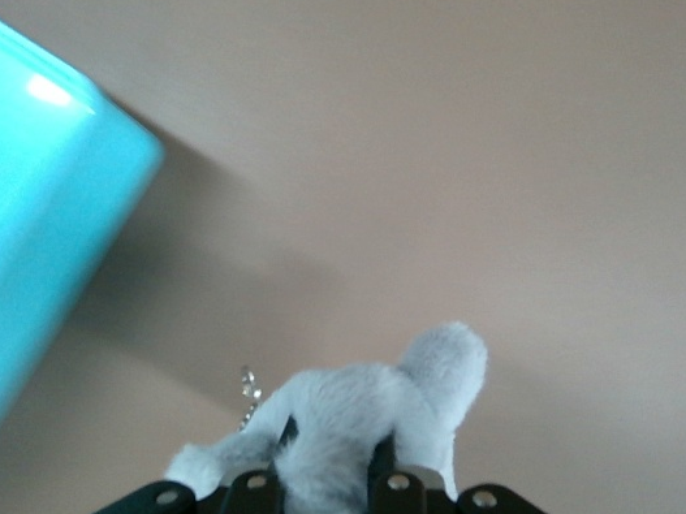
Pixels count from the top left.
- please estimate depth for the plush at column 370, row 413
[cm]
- 14cm
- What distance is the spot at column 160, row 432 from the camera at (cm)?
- 34cm
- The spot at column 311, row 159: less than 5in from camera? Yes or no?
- no
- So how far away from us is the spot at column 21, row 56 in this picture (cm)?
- 33cm
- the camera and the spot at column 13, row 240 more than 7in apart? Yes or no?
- yes
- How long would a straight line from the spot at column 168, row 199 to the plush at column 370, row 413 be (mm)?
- 241mm
